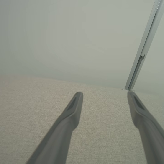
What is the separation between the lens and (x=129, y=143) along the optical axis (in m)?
0.22

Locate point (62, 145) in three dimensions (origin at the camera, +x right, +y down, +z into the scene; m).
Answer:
(-0.011, 0.037, 0.069)

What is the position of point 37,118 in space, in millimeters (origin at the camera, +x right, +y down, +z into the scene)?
(-94, 77, 267)

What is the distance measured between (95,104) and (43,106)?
134mm

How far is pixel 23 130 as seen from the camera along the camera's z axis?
9.37 inches

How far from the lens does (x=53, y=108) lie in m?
0.30

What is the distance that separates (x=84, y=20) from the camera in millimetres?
570

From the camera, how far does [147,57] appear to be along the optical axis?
2.104 ft

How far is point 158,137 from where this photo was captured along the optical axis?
2.13 inches

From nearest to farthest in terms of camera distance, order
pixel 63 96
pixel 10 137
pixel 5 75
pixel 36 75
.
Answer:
1. pixel 10 137
2. pixel 63 96
3. pixel 5 75
4. pixel 36 75

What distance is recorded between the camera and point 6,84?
0.39m

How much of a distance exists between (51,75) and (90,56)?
0.26m

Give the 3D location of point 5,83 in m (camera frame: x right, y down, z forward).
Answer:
(-0.230, 0.005, 0.392)

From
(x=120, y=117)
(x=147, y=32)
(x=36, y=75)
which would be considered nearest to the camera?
(x=120, y=117)

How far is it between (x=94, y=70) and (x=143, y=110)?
62.6cm

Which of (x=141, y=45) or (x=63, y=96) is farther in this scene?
(x=141, y=45)

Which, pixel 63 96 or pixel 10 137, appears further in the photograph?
pixel 63 96

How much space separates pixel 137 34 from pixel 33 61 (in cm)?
60.1

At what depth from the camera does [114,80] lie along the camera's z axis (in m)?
0.72

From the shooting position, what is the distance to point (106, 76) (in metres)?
0.70

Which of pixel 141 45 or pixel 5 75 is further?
pixel 141 45

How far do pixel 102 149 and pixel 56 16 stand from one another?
58.6 cm

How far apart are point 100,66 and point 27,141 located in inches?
21.33
